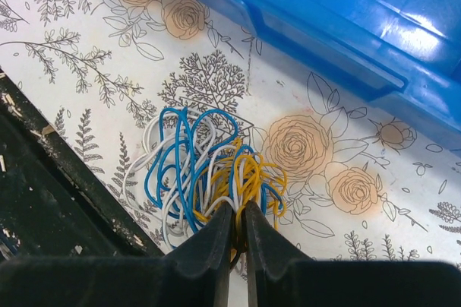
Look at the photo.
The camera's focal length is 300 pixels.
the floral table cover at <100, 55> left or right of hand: left
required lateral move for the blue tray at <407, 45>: right
